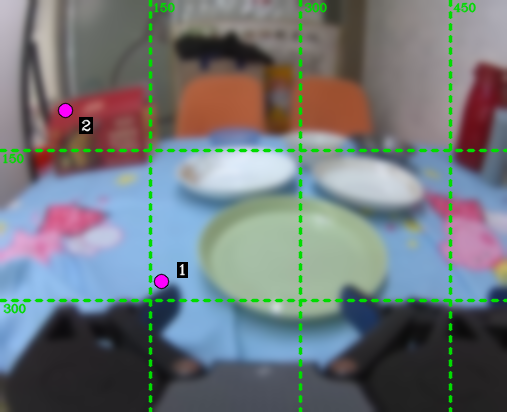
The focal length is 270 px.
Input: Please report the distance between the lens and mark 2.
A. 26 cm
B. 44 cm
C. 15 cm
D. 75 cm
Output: B.
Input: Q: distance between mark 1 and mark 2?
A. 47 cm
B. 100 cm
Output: A.
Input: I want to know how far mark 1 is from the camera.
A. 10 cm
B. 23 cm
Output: B.
